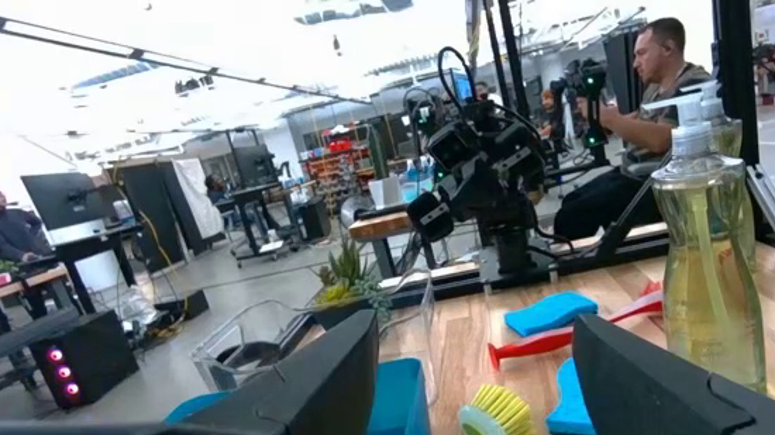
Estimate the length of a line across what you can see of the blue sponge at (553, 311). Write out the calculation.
Physical size ≈ 11.4 cm
Edges: (512, 329), (587, 298)
Size in the image = √((587 - 512)² + (329 - 298)²) = 81 px
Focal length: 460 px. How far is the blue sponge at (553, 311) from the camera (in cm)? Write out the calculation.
Distance from the camera = focal length × physical size / size in the image = 460 × 11.4 / 81 = 64.7 cm
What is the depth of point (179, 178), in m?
4.514
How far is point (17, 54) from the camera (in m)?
3.937
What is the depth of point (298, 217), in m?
4.850
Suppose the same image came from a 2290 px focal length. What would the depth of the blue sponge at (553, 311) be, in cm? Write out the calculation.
Distance from the camera = focal length × physical size / size in the image = 2290 × 11.4 / 81 = 322.3 cm
